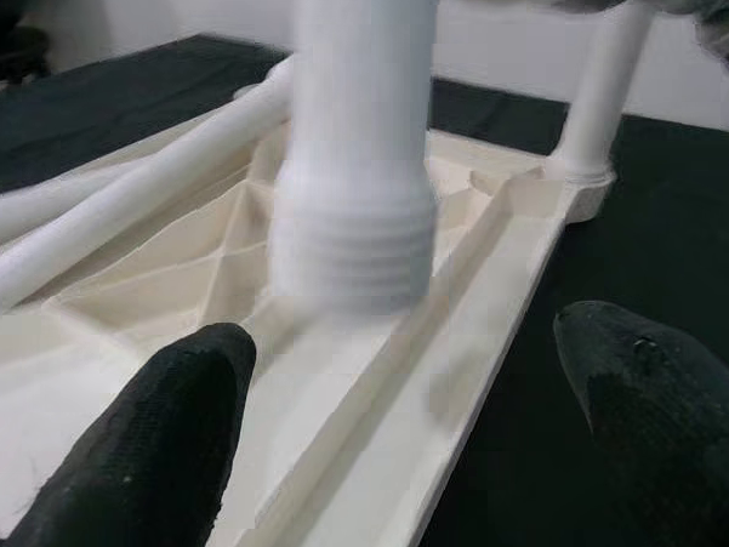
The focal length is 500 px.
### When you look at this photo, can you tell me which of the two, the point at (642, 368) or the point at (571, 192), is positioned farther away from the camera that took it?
the point at (571, 192)

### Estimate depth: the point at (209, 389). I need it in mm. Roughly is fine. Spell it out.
seventy-eight millimetres

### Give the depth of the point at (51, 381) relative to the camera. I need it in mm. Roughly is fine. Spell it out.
two hundred sixty-eight millimetres

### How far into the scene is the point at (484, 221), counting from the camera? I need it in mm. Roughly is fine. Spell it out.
three hundred sixty-three millimetres

